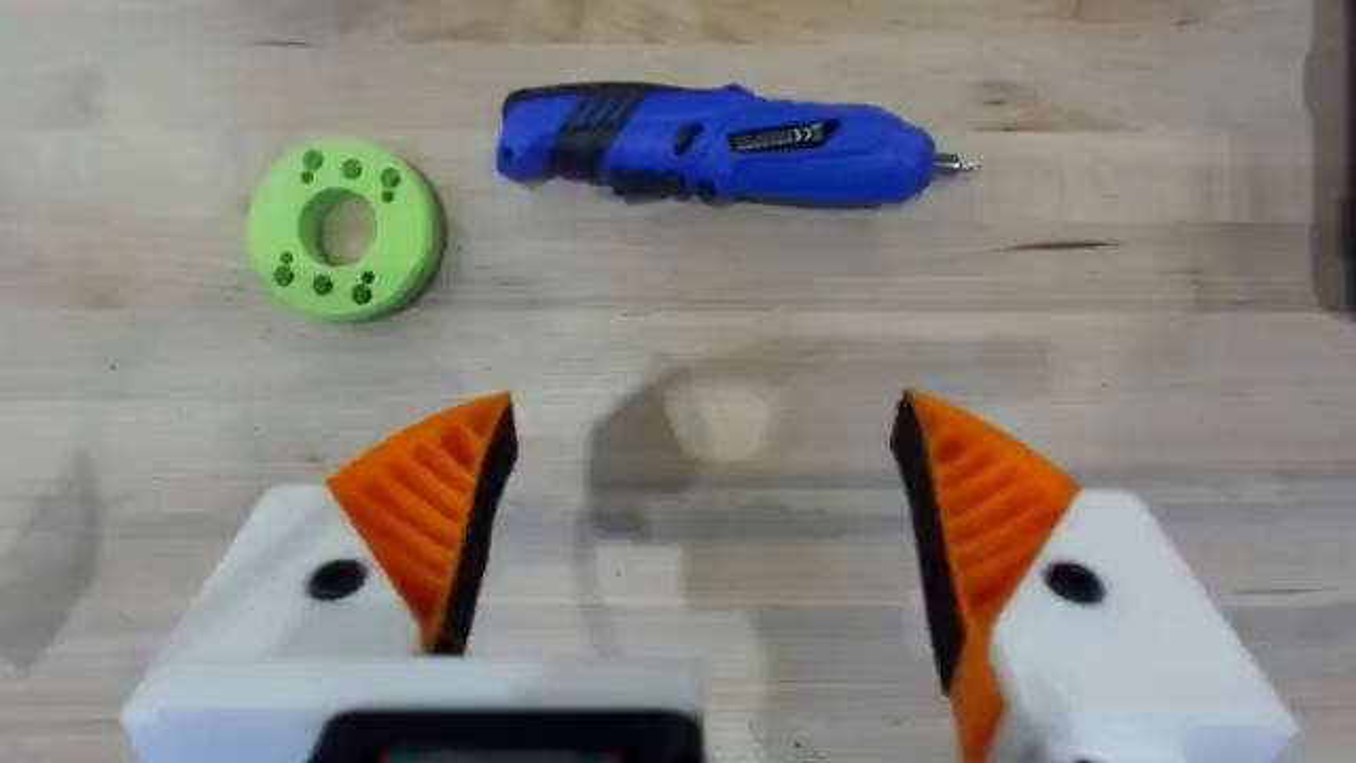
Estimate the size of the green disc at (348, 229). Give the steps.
Actual size: about 9.2 cm
Endpoints: (248, 229), (441, 229)
Size in the image = 441 - 248 = 193 px
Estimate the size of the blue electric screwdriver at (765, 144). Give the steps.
Actual size: about 20.0 cm
Endpoints: (501, 138), (935, 149)
Size in the image = sqrt((935 - 501)^2 + (149 - 138)^2) = 434 px
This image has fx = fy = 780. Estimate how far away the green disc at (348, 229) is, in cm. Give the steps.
Distance from the camera = focal length * actual size / size in the image = 780 * 9.2 / 193 = 37.2 cm
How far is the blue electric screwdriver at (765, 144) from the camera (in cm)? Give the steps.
Distance from the camera = focal length * actual size / size in the image = 780 * 20.0 / 434 = 35.9 cm
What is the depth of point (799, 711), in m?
0.383
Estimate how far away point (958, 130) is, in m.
0.393
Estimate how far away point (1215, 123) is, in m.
0.393
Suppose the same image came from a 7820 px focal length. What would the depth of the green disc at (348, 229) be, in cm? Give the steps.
Distance from the camera = focal length * actual size / size in the image = 7820 * 9.2 / 193 = 372.8 cm
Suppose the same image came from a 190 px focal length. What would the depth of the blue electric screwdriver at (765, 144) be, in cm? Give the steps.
Distance from the camera = focal length * actual size / size in the image = 190 * 20.0 / 434 = 8.8 cm
